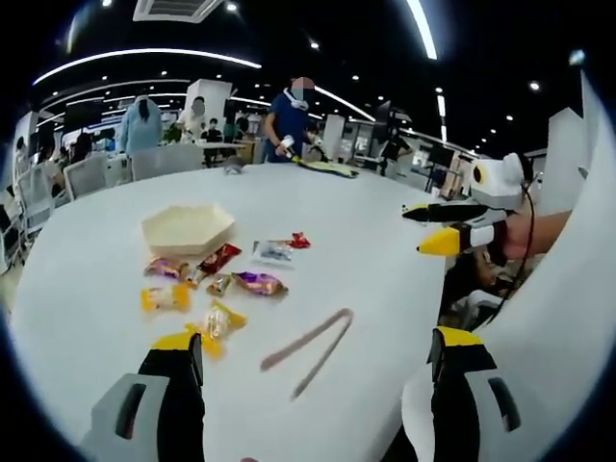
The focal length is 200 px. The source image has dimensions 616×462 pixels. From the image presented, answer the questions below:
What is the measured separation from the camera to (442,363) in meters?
0.07

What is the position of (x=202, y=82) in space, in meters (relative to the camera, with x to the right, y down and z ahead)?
(-2.943, -4.153, 3.622)

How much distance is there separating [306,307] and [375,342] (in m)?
0.11

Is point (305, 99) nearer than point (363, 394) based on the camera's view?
No

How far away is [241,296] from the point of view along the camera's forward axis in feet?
0.88

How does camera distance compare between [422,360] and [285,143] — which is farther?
[285,143]

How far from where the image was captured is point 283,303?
0.27 m

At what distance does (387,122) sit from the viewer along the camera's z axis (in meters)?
1.76

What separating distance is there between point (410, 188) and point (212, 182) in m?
1.50

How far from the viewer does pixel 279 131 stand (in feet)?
4.71

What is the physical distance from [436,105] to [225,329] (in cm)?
551.3

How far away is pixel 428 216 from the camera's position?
286 millimetres

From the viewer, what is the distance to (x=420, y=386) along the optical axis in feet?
0.56

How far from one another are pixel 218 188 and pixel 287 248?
0.48m

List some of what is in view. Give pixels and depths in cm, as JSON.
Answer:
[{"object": "empty cream hexagonal container", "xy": [188, 228], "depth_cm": 38.4}, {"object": "table", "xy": [366, 241], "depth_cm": 49.6}]

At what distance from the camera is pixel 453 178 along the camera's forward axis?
4.37m

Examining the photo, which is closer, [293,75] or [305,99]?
[305,99]

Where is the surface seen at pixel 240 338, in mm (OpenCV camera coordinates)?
(-86, 118, 209)
